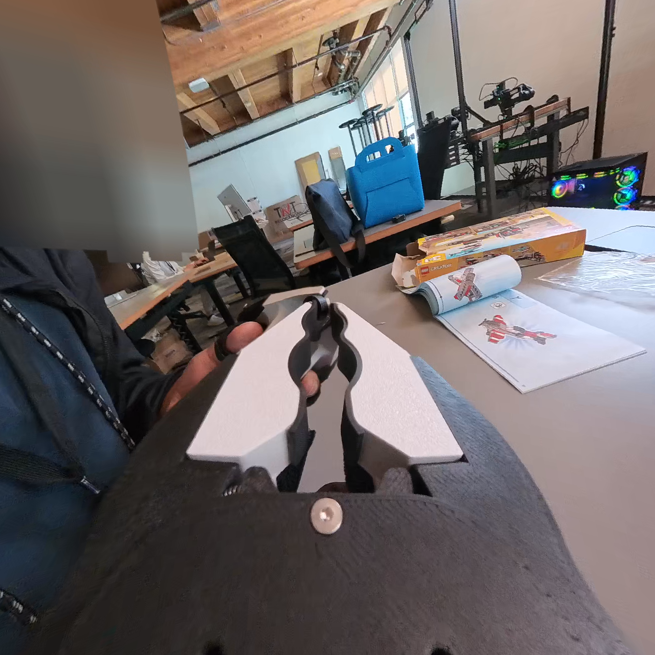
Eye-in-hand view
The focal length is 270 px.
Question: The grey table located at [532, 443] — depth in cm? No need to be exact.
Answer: Looks like 23 cm.

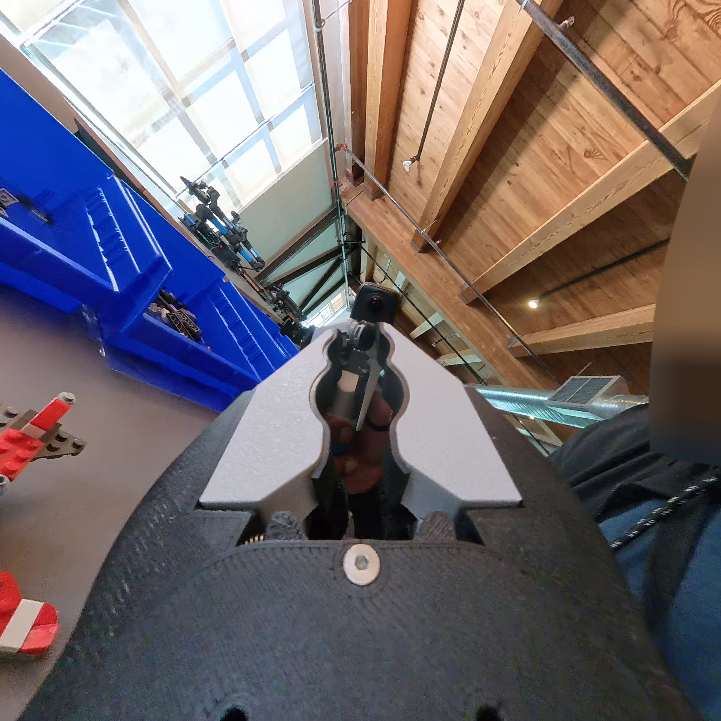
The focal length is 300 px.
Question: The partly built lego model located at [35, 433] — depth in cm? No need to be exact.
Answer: Looks like 15 cm.

